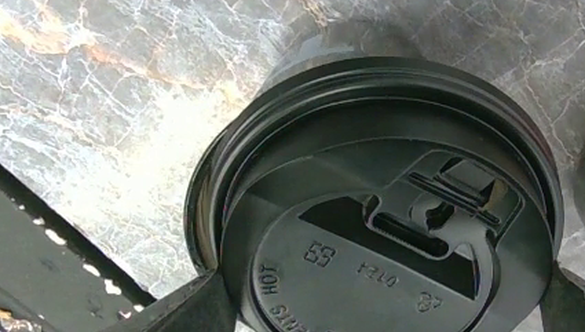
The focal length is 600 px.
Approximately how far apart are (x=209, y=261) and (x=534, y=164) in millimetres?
81

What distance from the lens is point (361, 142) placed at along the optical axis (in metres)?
0.118

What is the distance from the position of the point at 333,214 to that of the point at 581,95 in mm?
156

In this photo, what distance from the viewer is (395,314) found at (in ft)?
0.477

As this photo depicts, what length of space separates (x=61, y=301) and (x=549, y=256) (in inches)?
9.15

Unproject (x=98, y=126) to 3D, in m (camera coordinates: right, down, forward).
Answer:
(-0.074, -0.015, 0.250)

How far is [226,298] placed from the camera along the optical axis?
0.461 ft

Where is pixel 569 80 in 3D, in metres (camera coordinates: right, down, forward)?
(0.113, -0.035, 0.232)

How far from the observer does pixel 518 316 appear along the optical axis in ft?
0.458

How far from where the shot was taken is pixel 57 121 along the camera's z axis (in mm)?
250

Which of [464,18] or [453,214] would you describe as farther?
[464,18]

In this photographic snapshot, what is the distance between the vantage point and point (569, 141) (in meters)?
0.244

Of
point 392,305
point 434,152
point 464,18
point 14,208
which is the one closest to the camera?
point 434,152

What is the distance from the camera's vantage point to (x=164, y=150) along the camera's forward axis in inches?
9.97

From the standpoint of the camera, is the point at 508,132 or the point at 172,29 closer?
the point at 508,132

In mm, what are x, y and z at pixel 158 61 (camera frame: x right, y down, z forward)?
(-48, -38, 237)

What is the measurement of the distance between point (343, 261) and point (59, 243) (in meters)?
0.176

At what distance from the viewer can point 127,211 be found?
266 millimetres

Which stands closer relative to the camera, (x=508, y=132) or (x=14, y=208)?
(x=508, y=132)

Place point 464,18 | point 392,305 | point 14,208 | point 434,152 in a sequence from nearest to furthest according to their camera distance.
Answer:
point 434,152
point 392,305
point 464,18
point 14,208

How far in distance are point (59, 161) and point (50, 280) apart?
0.200 ft

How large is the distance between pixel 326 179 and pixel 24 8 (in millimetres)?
157

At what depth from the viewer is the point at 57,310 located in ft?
0.954
